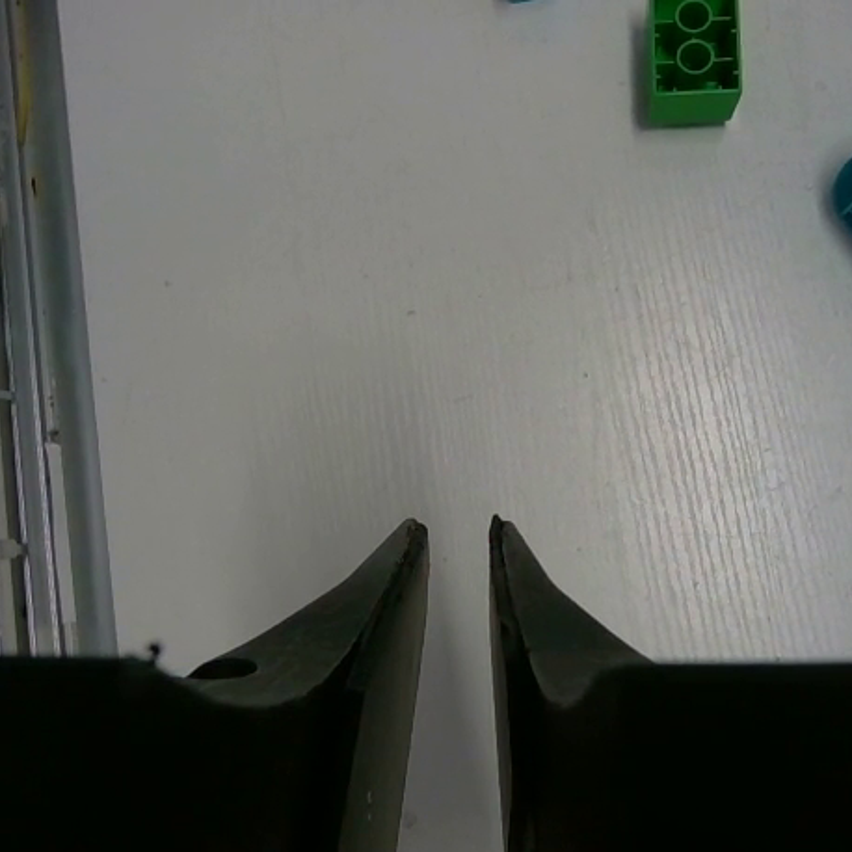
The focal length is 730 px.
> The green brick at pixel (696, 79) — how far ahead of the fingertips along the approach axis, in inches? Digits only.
7.6
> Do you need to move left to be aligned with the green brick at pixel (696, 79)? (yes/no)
no
